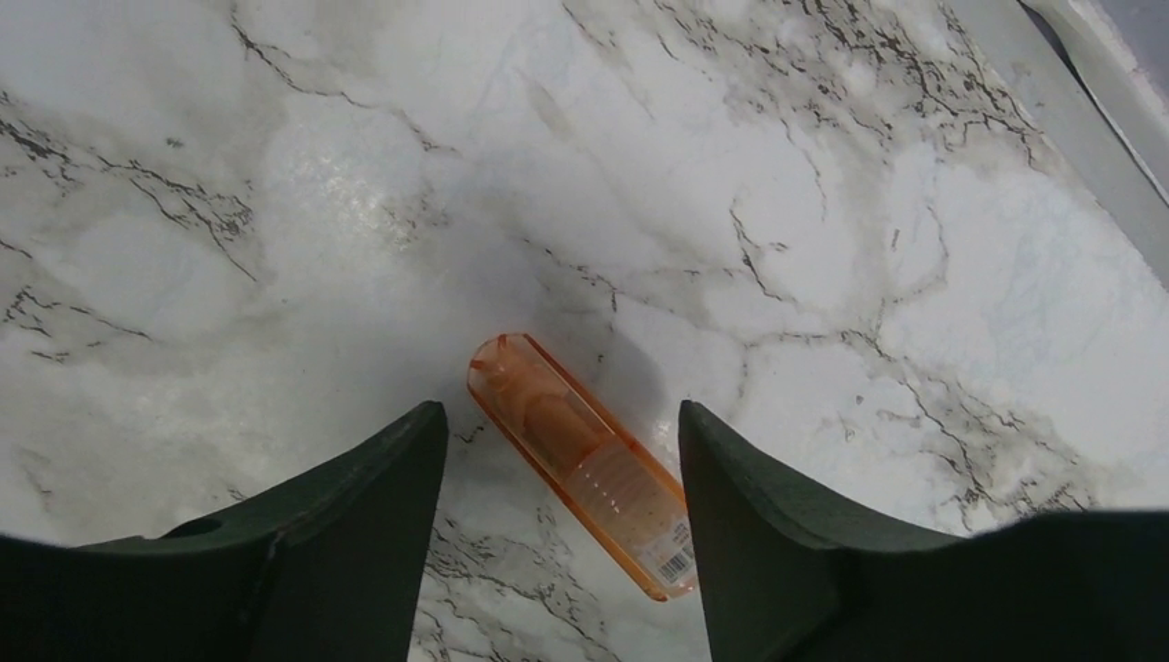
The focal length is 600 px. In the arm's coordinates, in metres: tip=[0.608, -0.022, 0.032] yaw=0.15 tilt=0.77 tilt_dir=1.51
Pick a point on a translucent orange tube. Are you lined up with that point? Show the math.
Translucent orange tube: pixel (579, 462)
Where the gripper would land if it went straight down: (561, 413)
Gap right in the image ≈ 0.004 m
Gap up in the image ≈ -0.012 m
Image right, in the arm's axes = (cos(yaw), sin(yaw)) = (cos(0.15), sin(0.15)) = (0.989, 0.149)
Image up, in the arm's axes = (-sin(yaw), cos(yaw)) = (-0.149, 0.989)
Move = gap right × image right + gap up × image up = 0.004 × (0.989, 0.149) + (-0.012) × (-0.149, 0.989) = (0.006, -0.011) m
Target = tip + move = (0.608, -0.022) + (0.006, -0.011) = (0.614, -0.033) m
Length of the move = √(0.006² + (-0.011)²) = 0.013 m
Lined up (within 0.02 m)? 0.013 < 0.02, so yes
